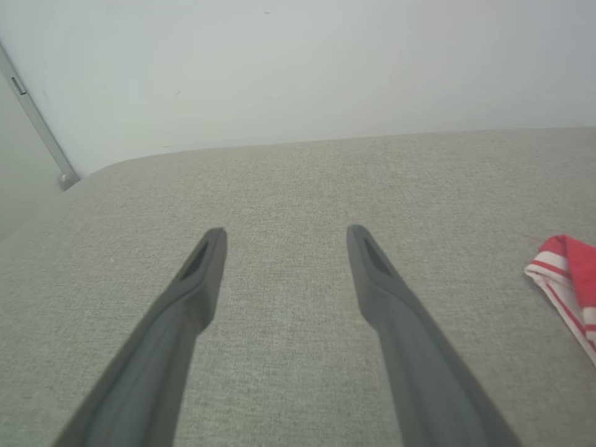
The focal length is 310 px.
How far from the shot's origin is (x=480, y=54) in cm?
50.2

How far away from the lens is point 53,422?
0.173 meters

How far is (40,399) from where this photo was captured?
0.184 m

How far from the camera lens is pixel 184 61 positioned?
57.2 cm

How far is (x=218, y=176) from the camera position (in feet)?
1.237

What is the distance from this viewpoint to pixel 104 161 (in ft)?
2.432

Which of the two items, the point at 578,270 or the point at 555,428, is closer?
the point at 555,428

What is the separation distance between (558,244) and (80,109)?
84.5cm

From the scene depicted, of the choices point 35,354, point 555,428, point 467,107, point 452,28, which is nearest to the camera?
point 555,428

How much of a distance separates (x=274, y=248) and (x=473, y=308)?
149 mm

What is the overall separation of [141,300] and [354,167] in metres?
0.252

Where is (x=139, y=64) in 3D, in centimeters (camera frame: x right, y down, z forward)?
(-31.2, -31.3, 58.6)

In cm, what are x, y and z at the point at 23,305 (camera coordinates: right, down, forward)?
(-22.5, 6.7, 24.7)

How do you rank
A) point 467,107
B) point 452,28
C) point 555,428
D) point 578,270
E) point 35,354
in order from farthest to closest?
point 467,107 > point 452,28 > point 35,354 > point 578,270 > point 555,428

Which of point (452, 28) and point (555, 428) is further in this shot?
point (452, 28)

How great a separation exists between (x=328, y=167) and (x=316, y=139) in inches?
11.64

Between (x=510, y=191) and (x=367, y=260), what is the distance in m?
0.259

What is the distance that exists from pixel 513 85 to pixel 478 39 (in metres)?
0.111

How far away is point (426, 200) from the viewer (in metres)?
0.280

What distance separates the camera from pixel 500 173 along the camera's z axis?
11.95 inches

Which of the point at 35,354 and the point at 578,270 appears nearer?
the point at 578,270

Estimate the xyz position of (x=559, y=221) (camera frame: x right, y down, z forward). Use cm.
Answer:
(21.1, -0.2, 23.7)

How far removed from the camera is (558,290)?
18.7 cm
